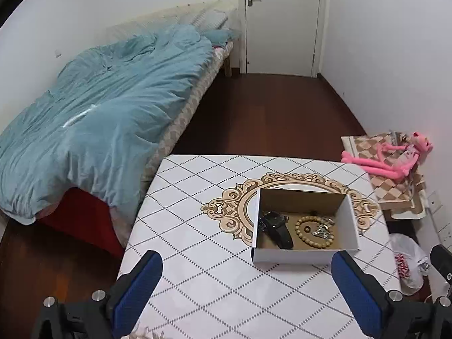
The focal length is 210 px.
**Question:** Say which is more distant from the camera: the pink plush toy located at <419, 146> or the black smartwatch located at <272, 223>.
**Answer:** The pink plush toy

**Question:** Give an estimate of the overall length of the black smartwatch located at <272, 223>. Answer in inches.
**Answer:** About 2.8 inches

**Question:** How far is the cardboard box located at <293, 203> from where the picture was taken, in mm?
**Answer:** About 403 millimeters

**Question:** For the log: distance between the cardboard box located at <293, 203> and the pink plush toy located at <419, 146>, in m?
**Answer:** About 0.778 meters

